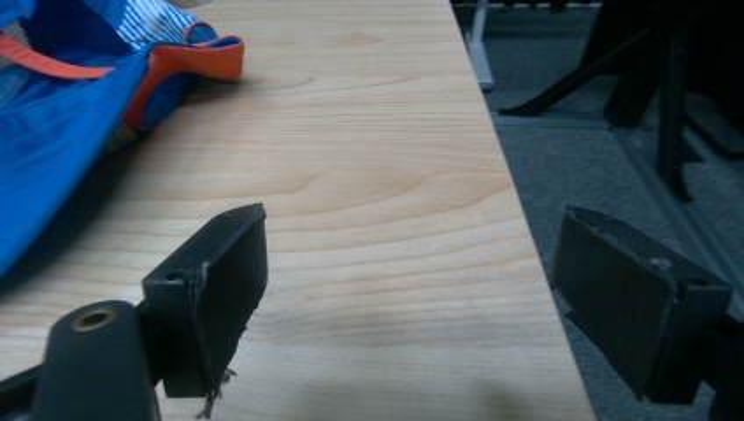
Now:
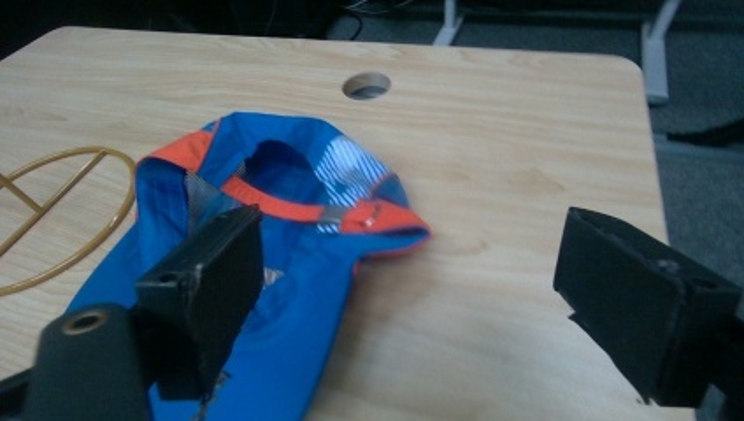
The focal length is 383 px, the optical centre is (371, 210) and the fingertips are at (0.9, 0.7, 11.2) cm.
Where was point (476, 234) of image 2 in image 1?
[302, 73]
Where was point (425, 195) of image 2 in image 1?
[252, 58]
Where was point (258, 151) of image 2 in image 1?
[38, 11]
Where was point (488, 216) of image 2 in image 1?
[314, 62]
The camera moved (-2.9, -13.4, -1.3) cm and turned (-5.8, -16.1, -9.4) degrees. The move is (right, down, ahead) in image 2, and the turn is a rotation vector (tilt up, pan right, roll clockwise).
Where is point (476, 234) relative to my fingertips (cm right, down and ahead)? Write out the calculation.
Match in image 1: (302, 73)
Lens distortion: small
Without the rotation = (302, 73) rotated by (5.8, 16.1, 9.4) degrees = (437, 27)
Parallax in y = 27 - 234 = -207 px
Pixels from centre = 27 - 210 = -183 px
Depth = (focal length * move down - pixels from centre * move ahead) / parallax = (383 * (-13.4) - (-183) * (-1.3)) / (-207) = (-5132.2 - 237.9) / (-207) = -5370.1 / (-207) = 25.9 cm
Right of the camera = (x - centre x) * depth / focal length = (476 - 371) * 25.9 / 383 = 7.1 cm
Down from the camera = (y - centre y) * depth / focal length = (234 - 210) * 25.9 / 383 = 1.6 cm
From the fingertips = (right, down, depth) - fingertips = (7.1, 1.6, 25.9) - (0.9, 0.7, 11.2) = (6.2, 0.9, 14.7) cm
Between the fingers? no
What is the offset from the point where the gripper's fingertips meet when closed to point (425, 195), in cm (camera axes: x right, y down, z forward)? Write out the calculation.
Match in image 1: (252, 58)
Lens distortion: small
Without the rotation = (252, 58) rotated by (5.8, 16.1, 9.4) degrees = (389, 9)
Parallax in y = 9 - 195 = -186 px
Pixels from centre = 9 - 210 = -201 px
Depth = (focal length * move down - pixels from centre * move ahead) / parallax = (383 * (-13.4) - (-201) * (-1.3)) / (-186) = (-5132.2 - 261.3) / (-186) = -5393.5 / (-186) = 29.0 cm
Right of the camera = (x - centre x) * depth / focal length = (425 - 371) * 29.0 / 383 = 4.1 cm
Down from the camera = (y - centre y) * depth / focal length = (195 - 210) * 29.0 / 383 = -1.1 cm
From the fingertips = (right, down, depth) - fingertips = (4.1, -1.1, 29.0) - (0.9, 0.7, 11.2) = (3.2, -1.8, 17.8) cm
Between the fingers? no
